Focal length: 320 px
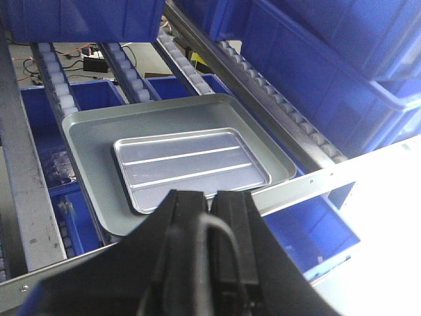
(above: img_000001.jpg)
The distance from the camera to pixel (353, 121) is 0.666 meters.
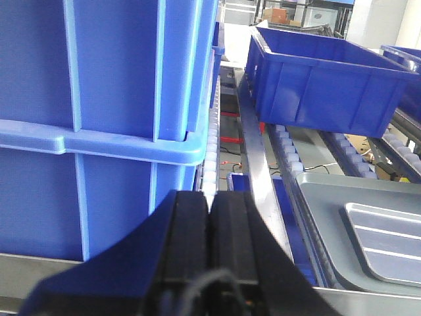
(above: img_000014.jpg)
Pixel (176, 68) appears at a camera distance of 0.257 meters.
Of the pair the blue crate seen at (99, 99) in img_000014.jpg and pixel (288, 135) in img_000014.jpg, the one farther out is pixel (288, 135) in img_000014.jpg.
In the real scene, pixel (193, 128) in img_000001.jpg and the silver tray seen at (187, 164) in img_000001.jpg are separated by 0.100 meters, point to point.
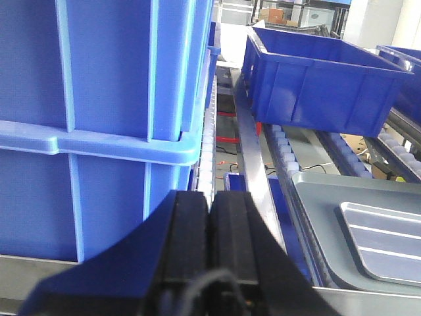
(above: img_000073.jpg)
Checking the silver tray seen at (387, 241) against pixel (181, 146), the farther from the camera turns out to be the silver tray seen at (387, 241).
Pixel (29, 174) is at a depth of 0.292 meters.
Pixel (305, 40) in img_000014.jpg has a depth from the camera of 1.025 meters.
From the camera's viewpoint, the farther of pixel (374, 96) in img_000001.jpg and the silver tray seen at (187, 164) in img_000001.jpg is pixel (374, 96) in img_000001.jpg.
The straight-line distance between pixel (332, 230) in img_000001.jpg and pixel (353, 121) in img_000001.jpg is 0.479 meters.
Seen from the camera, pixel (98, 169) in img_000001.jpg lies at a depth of 0.460 meters.
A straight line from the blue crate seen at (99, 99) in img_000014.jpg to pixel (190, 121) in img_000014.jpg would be 0.080 meters long.
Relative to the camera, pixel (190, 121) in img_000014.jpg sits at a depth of 0.295 meters.
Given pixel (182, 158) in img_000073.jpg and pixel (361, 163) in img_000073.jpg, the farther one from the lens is pixel (361, 163) in img_000073.jpg.
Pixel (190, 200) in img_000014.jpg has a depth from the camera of 0.108 meters.
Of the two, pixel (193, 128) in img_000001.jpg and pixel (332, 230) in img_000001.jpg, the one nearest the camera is pixel (193, 128) in img_000001.jpg.
